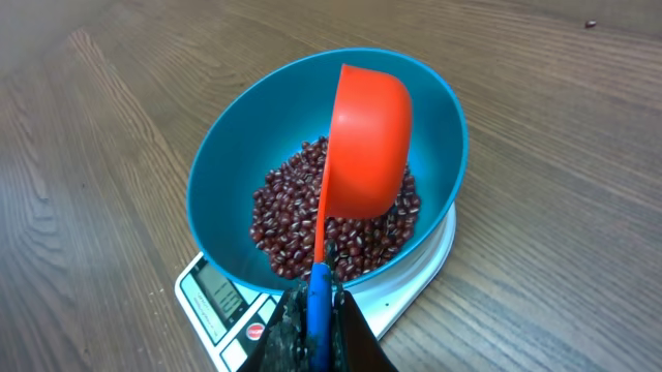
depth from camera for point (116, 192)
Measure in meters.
Close to 0.394 m.
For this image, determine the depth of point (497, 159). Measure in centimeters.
27.1 cm, roughly.
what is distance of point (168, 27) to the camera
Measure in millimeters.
Maybe 589 mm.
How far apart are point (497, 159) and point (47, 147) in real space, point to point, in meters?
Roughly 0.603 m.
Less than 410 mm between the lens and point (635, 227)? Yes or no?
Yes.
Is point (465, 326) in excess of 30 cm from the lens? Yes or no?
No.
